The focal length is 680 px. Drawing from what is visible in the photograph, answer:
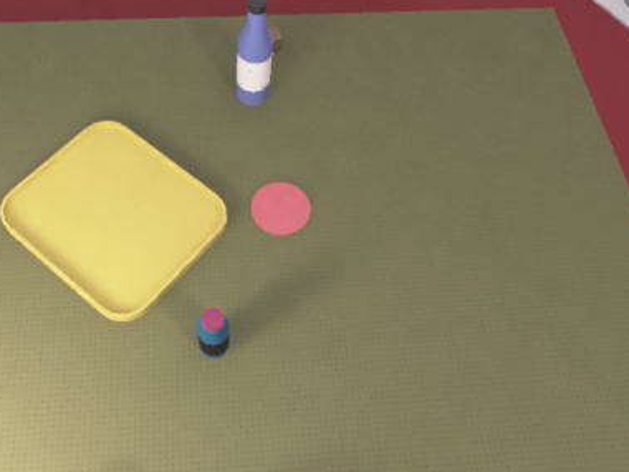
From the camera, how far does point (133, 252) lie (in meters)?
1.066

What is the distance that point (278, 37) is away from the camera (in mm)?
1265

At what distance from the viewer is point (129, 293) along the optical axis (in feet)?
3.397

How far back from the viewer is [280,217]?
3.689 ft

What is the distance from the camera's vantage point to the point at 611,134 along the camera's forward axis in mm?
2206

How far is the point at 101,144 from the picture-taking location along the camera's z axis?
3.768ft

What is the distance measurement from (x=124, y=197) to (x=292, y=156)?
0.978 ft

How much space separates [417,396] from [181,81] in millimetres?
685

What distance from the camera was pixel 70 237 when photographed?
1065 mm

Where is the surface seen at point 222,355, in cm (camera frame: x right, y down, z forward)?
(-13.7, 17.4, 101.0)

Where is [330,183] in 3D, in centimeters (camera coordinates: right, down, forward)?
(2.6, -9.3, 117.1)

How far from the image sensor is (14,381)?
37.78 inches

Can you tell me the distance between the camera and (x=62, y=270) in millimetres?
1038

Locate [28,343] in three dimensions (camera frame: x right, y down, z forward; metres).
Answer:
(-0.422, 0.159, 0.986)

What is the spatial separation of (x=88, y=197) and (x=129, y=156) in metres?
0.104
